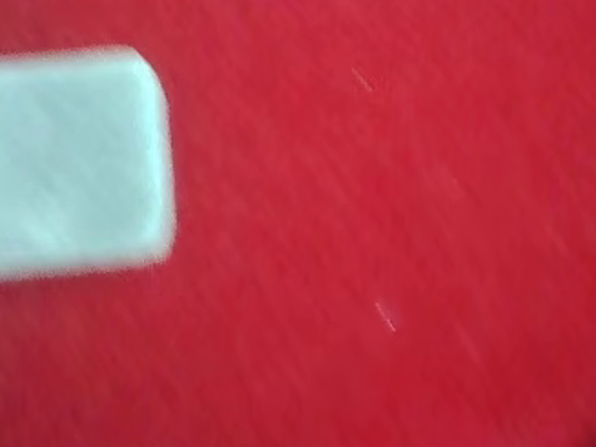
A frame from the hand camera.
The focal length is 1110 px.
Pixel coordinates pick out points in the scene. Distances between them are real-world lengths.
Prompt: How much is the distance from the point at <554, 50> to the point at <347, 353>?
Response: About 12.1 centimeters apart.

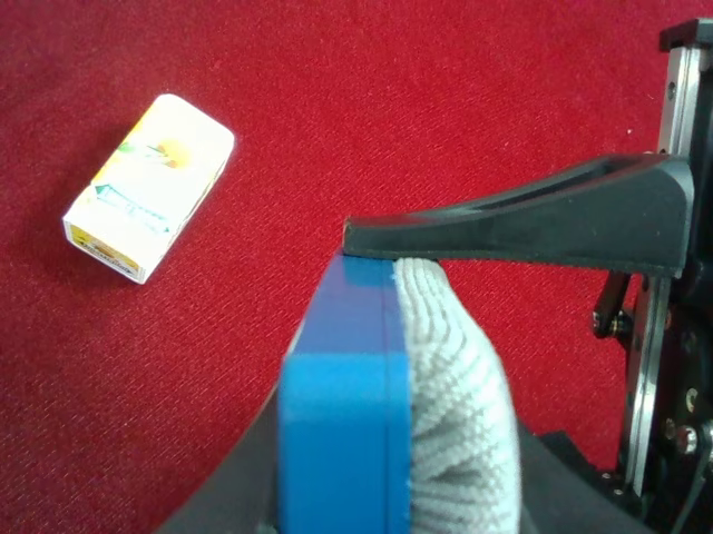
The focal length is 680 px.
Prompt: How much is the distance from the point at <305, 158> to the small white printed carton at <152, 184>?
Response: About 10.3 centimeters apart.

